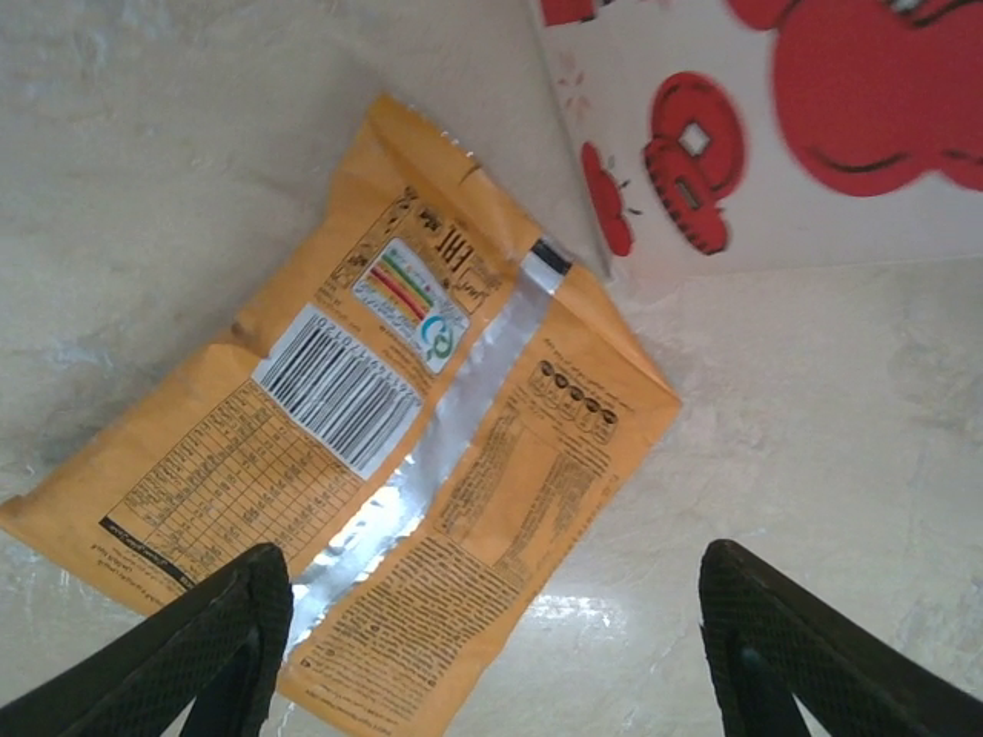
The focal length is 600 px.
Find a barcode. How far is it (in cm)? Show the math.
Location: (332, 384)
Edge pixels: (278, 342), (398, 440)
Size in the image = sqrt((398 - 278)**2 + (440 - 342)**2) = 155 px
Physical size ~ 4.4 cm
Distance from the camera = focal length * physical size / size in the image = 600 * 4.4 / 155 = 17.0 cm
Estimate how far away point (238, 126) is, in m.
0.193
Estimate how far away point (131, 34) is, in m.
0.182
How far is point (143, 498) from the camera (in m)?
0.161
